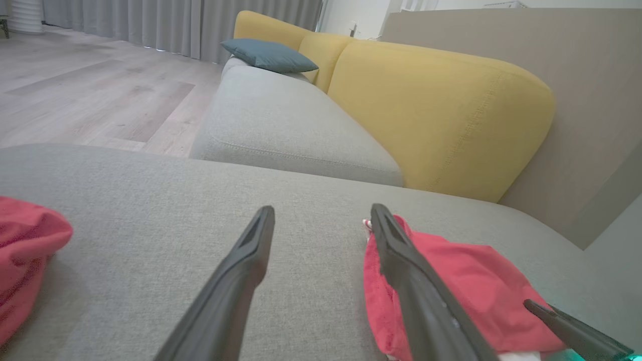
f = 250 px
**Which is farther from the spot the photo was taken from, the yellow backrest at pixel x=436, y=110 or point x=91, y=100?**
point x=91, y=100

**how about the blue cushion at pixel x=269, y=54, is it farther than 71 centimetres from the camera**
yes

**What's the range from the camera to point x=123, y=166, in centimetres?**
approx. 30.5 centimetres

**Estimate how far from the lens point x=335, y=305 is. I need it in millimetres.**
approx. 209 millimetres

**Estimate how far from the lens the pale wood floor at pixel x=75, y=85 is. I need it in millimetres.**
approx. 1341 millimetres

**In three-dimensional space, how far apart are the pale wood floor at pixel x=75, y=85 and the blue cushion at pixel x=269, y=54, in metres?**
approx. 1.133 metres

